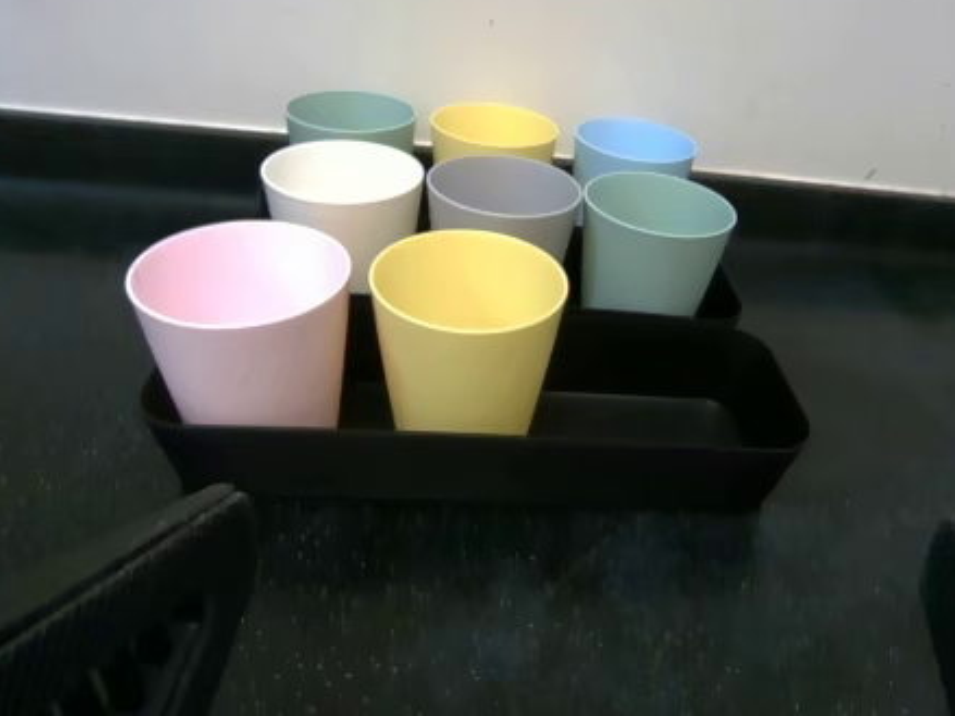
If the pale pink cup seen at (242, 284) is dragged toward the yellow cup seen at (468, 288), which side of the pale pink cup seen at (242, 284) leads, left or right? right
To approach the pale pink cup seen at (242, 284) from the side facing the yellow cup seen at (468, 288), do I come in from the left or right, in the camera view? right
